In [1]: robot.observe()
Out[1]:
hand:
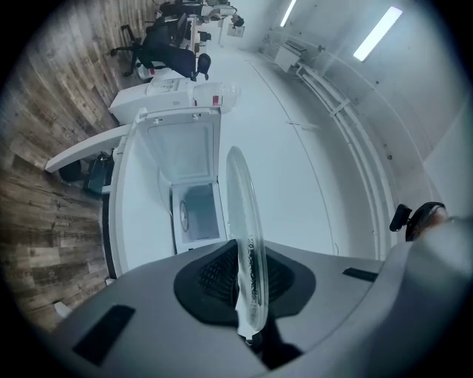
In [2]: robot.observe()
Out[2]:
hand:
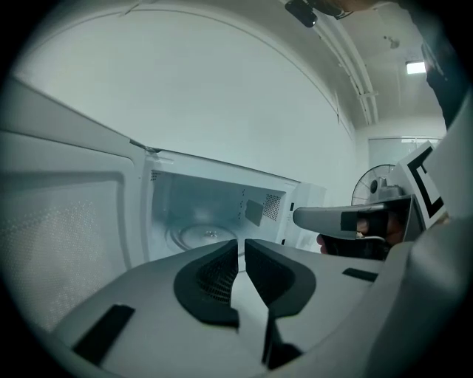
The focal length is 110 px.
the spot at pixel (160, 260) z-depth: 0.061 meters.
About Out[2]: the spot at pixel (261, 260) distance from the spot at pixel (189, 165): 0.168 meters.
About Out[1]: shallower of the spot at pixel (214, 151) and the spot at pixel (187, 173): The spot at pixel (214, 151).
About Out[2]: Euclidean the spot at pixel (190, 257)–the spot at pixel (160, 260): 0.022 meters.
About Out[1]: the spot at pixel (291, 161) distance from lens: 1.171 meters.
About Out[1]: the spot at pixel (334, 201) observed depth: 1.146 meters.
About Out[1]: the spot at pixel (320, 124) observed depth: 1.606 meters.
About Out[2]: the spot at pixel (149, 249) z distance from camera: 0.152 meters.
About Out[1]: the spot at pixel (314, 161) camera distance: 1.267 meters.
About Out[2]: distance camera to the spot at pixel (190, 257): 0.069 meters.
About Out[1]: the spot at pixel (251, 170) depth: 1.032 meters.
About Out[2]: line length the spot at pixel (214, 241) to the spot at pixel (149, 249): 0.190 meters.
